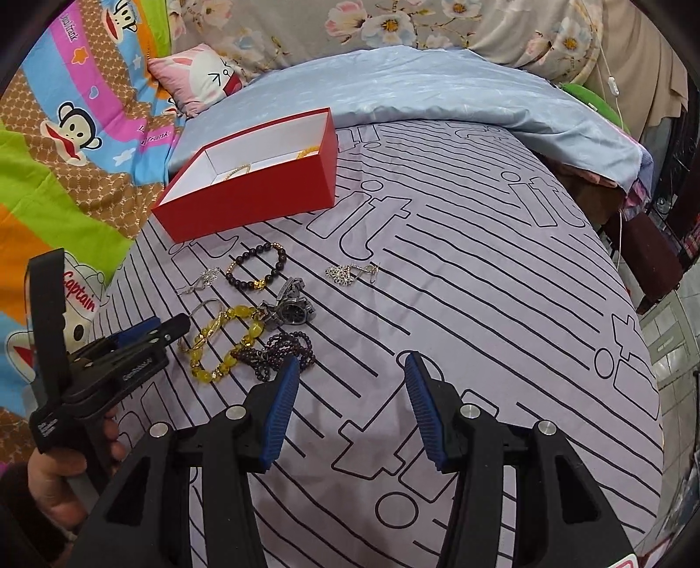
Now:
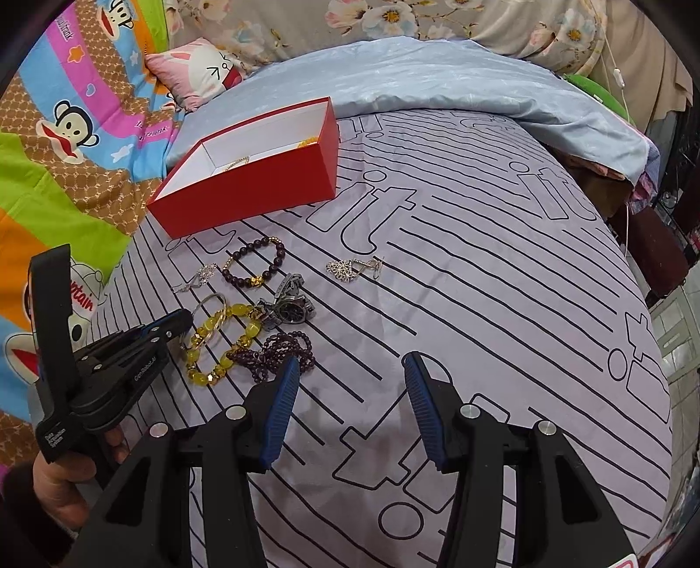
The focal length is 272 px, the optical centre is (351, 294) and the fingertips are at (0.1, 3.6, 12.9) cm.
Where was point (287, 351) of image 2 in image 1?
[289, 350]
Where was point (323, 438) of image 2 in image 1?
[322, 431]
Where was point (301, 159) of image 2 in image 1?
[301, 169]
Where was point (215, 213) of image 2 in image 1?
[217, 218]
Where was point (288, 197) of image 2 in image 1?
[289, 205]
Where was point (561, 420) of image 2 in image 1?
[551, 417]
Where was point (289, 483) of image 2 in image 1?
[289, 474]
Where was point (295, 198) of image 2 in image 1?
[295, 206]
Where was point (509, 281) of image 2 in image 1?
[498, 285]
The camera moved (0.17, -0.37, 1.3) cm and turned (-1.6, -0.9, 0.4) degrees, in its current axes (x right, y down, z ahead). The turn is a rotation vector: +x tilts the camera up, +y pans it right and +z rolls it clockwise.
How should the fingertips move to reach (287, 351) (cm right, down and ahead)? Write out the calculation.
In image 1: (289, 350)
Lens distortion: small
Without the rotation = (289, 350) rotated by (1.6, 0.9, -0.4) degrees = (294, 342)
Parallax in y = 342 - 351 = -9 px, too small to triangulate
Estimated depth: about 18.5 cm
Right of the camera: about -4.5 cm
Down from the camera: about 4.0 cm
From the fingertips = (right, down, depth) - fingertips = (-4.5, 4.0, 18.5) - (0.1, 3.6, 12.9) = (-4.6, 0.4, 5.6) cm
Between the fingers? no
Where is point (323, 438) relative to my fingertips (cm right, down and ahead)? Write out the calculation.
In image 1: (322, 431)
Lens distortion: too large to triangulate
Estimated depth: about 14.9 cm
Right of the camera: about -1.7 cm
Down from the camera: about 8.8 cm
From the fingertips = (right, down, depth) - fingertips = (-1.7, 8.8, 14.9) - (0.1, 3.6, 12.9) = (-1.8, 5.2, 2.0) cm
Between the fingers? no
